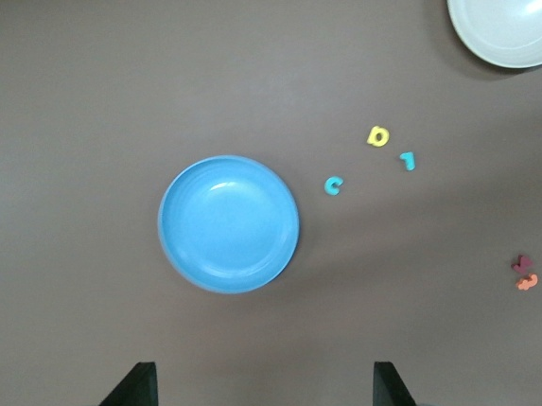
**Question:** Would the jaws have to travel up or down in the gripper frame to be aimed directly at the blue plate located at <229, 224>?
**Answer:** Up

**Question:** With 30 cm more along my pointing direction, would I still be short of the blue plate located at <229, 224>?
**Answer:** Yes

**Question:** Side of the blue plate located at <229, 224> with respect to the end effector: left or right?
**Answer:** left

